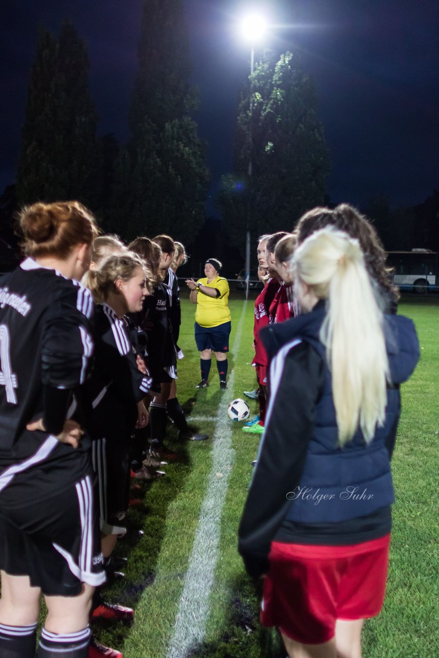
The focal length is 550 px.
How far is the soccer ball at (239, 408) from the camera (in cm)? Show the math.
Endpoints: (238, 398), (238, 422)
Actual size ≈ 28.9 cm
Size in pixels = 422 - 398 = 24 px
Distance = focal length × actual size / size in pixels = 550 × 28.9 / 24 = 662.3 cm
